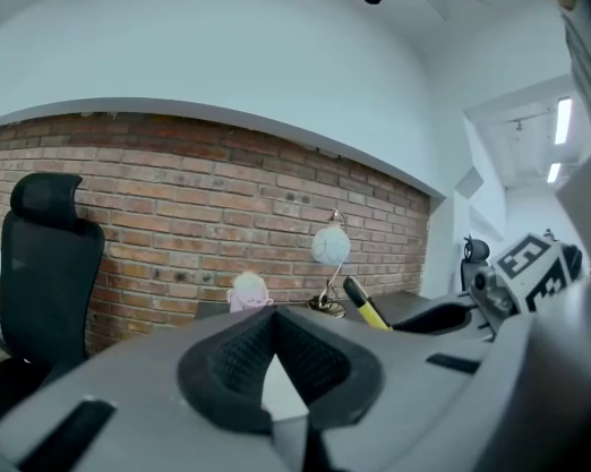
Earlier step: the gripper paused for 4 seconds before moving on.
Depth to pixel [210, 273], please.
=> about 56.6 cm
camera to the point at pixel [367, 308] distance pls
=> about 16.5 cm
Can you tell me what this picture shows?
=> A wide-angle view past a dark gripper shows a grey surface with a small pink figure-like object, a lamp with a round pale globe and a yellow and black object, in a room with a brick wall and black office chairs.
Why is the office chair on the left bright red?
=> The chair on the left is actually black, not red.
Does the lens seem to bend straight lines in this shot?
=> Yes, there is strong fisheye distortion.
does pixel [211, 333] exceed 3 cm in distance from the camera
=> yes
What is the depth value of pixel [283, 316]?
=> about 9.6 cm
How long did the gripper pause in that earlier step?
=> 4 seconds
